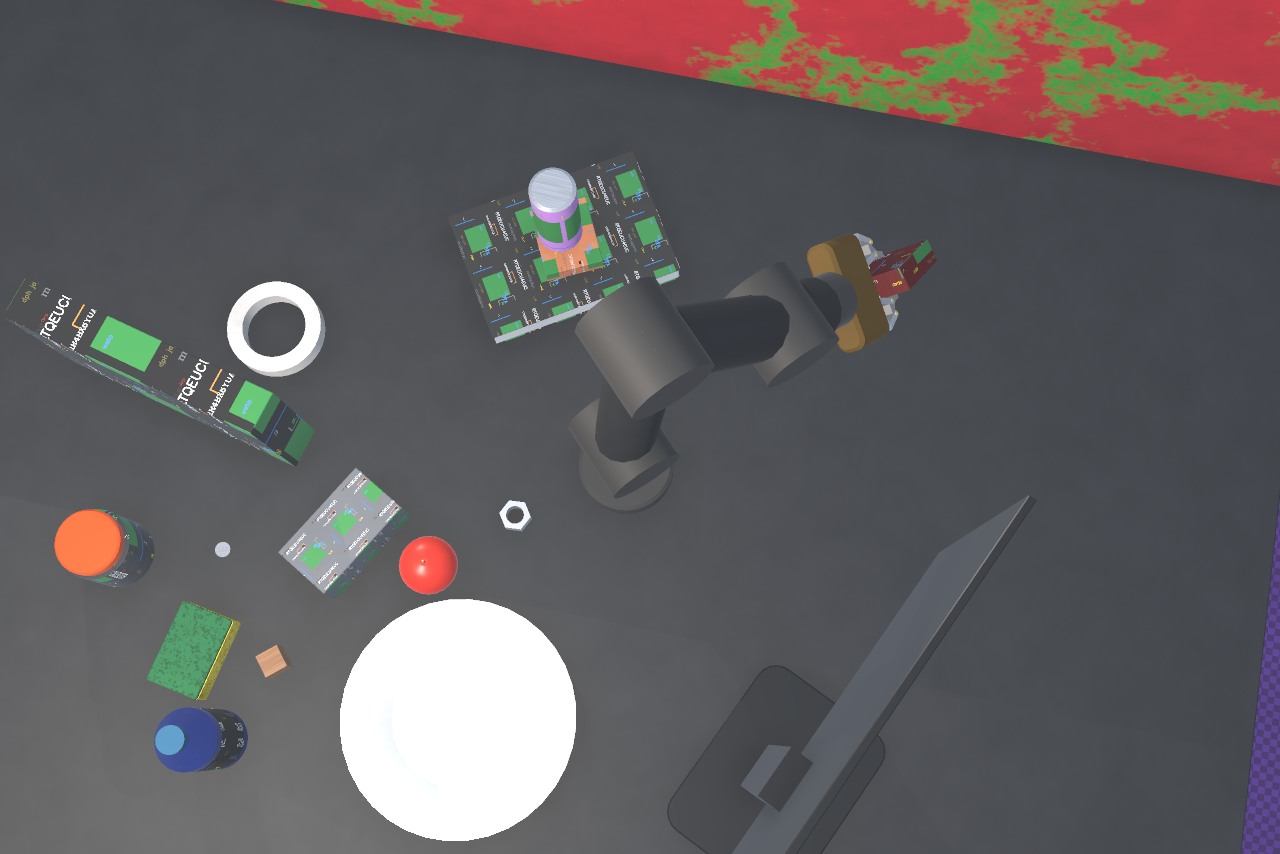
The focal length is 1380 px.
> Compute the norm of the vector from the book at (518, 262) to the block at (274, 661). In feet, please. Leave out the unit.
1.8
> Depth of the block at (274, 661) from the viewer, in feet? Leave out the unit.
5.1
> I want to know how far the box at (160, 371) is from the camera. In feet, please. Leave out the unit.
4.8
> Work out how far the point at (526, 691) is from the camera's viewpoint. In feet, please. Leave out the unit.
5.2
